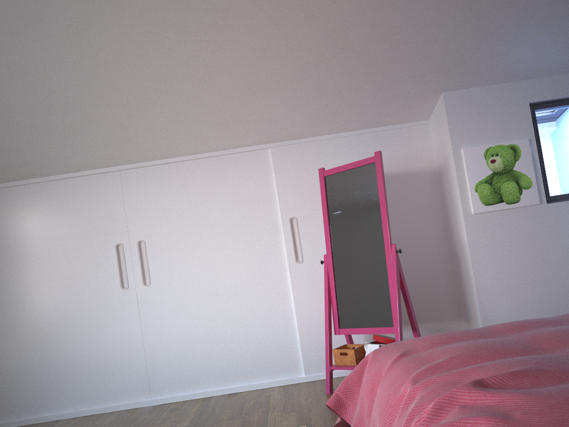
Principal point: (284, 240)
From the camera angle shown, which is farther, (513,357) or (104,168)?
(104,168)

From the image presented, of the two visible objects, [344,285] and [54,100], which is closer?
[54,100]

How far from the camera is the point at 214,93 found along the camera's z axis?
2.91 meters

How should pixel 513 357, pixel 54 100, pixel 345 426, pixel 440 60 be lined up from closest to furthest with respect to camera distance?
1. pixel 513 357
2. pixel 345 426
3. pixel 54 100
4. pixel 440 60

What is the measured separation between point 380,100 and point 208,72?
1201 mm

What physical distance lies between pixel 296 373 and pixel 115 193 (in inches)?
73.9

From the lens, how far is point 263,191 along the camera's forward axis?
3.65 meters

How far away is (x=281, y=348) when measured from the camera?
360 cm

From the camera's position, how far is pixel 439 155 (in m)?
3.54

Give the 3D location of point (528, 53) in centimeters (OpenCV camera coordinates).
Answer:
(148, -114, 299)

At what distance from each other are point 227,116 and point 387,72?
40.8 inches

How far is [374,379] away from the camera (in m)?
2.03

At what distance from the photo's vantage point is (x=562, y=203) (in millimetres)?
3261

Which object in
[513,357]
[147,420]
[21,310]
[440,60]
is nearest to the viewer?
[513,357]

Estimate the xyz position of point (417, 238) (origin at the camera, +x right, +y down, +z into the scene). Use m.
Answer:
(0.98, -0.01, 3.61)

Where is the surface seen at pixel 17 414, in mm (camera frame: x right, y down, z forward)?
(-1936, 1260, 3567)

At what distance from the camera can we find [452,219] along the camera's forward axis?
3.48 m

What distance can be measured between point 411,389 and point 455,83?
2.33 metres

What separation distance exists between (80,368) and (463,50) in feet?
10.9

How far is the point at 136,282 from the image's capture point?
11.9ft

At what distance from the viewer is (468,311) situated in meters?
3.42

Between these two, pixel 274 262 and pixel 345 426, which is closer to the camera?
pixel 345 426

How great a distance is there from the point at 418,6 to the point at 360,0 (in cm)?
32
